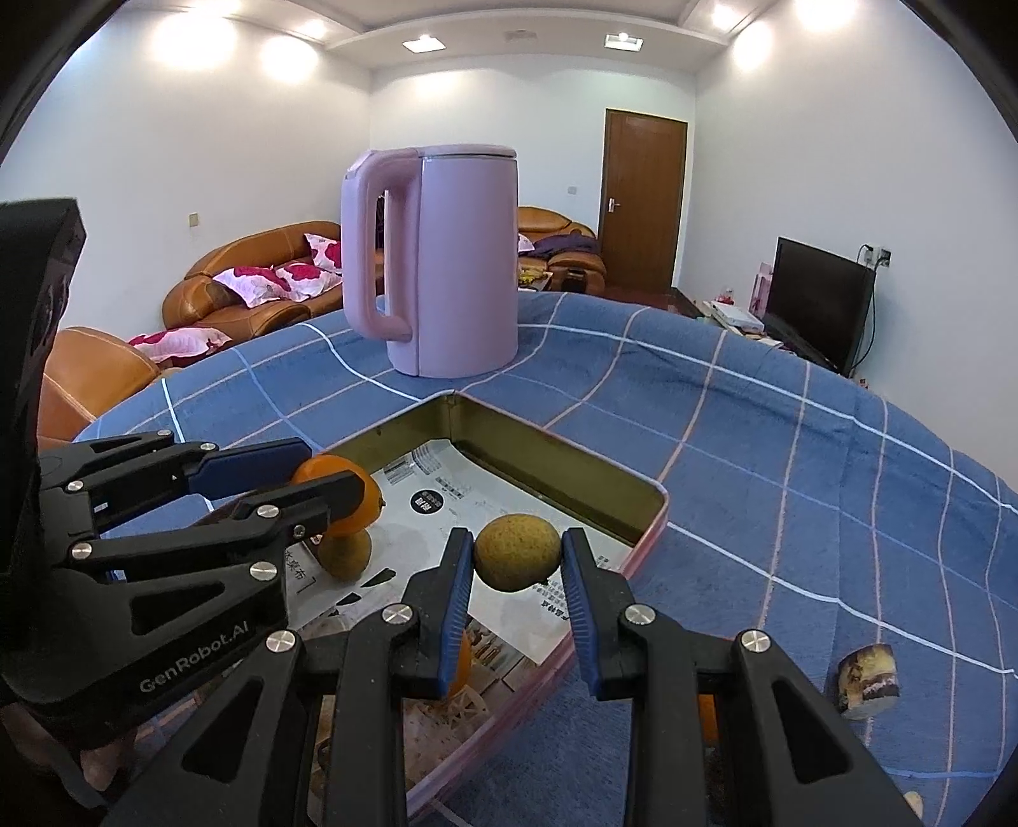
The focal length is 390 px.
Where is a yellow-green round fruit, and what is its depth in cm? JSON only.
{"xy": [517, 549], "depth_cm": 10.8}
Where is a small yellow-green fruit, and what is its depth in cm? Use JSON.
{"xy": [344, 558], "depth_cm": 15.9}
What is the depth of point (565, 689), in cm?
13.3
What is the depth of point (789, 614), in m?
0.15
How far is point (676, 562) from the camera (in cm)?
18.5
